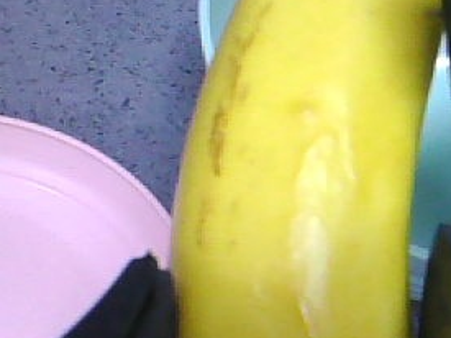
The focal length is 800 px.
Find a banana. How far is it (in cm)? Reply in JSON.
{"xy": [299, 197], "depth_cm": 10.8}
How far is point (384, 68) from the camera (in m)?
0.119
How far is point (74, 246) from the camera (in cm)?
31.7
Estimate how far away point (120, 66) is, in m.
0.380
